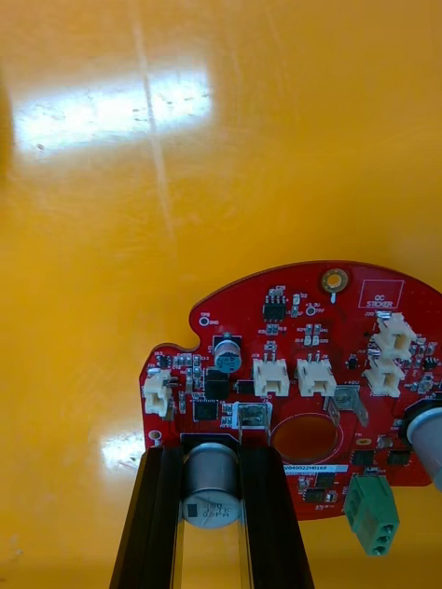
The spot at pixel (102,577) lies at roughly 15.1 cm from the camera.
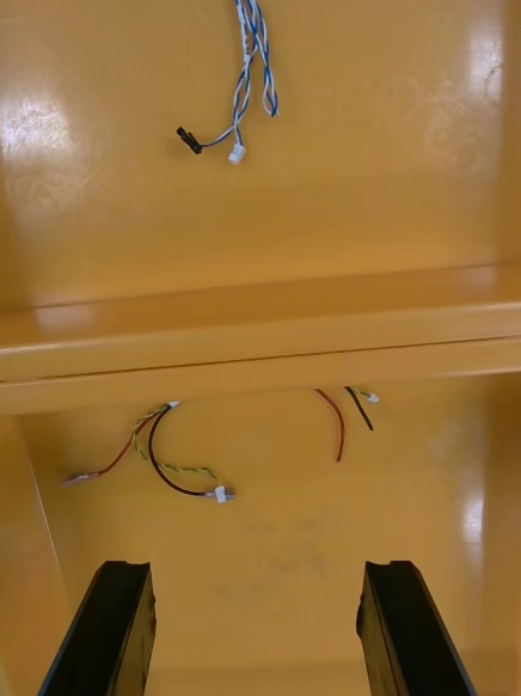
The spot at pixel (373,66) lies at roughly 22.0 cm from the camera.
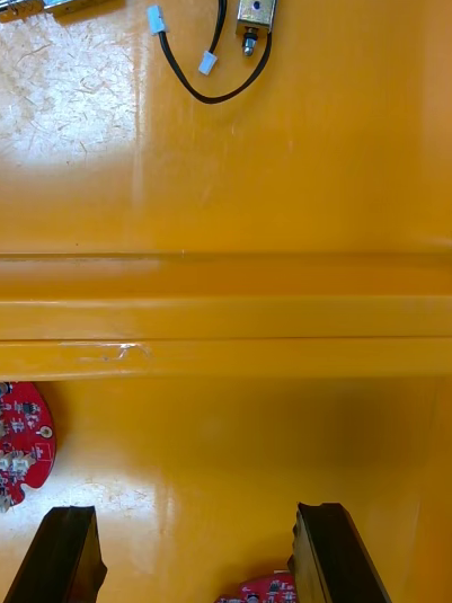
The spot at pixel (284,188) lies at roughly 20.6 cm from the camera.
